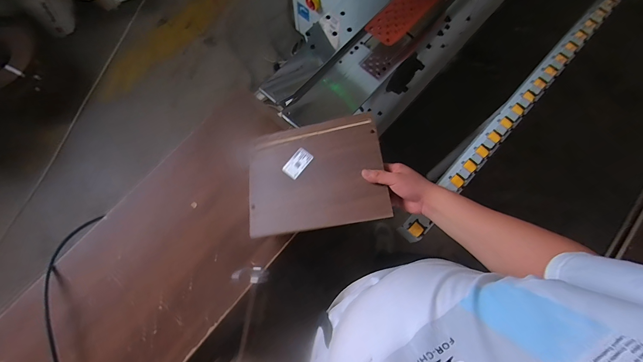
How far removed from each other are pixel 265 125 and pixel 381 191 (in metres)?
0.32

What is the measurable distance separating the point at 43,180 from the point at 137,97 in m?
0.63

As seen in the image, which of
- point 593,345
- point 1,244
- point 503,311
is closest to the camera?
point 593,345

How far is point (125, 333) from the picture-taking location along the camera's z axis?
598 millimetres

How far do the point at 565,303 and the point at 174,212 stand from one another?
26.28 inches

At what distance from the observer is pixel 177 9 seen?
1.66 meters

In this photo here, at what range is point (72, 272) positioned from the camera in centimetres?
62.4

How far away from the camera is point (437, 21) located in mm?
803

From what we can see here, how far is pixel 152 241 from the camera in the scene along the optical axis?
64.5cm

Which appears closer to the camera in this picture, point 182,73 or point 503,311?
point 503,311

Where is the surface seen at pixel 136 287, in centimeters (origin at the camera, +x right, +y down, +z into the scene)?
(-38.7, 22.3, 62.1)

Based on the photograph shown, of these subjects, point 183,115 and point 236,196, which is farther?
point 183,115

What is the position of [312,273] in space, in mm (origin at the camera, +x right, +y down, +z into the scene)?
(-40, 408, 1314)

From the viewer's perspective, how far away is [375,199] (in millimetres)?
574

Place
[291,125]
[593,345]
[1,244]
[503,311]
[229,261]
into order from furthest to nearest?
[1,244] > [291,125] > [229,261] > [503,311] > [593,345]

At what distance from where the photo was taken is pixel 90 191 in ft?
4.83

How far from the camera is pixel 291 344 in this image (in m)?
1.24

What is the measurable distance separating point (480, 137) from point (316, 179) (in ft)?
1.34

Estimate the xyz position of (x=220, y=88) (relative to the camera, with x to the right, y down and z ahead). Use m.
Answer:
(-0.561, -0.515, 1.658)

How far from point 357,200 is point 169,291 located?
1.423ft

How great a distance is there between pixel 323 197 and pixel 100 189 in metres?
1.39

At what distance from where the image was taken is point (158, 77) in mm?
1697

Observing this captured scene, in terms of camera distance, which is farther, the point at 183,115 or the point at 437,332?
the point at 183,115
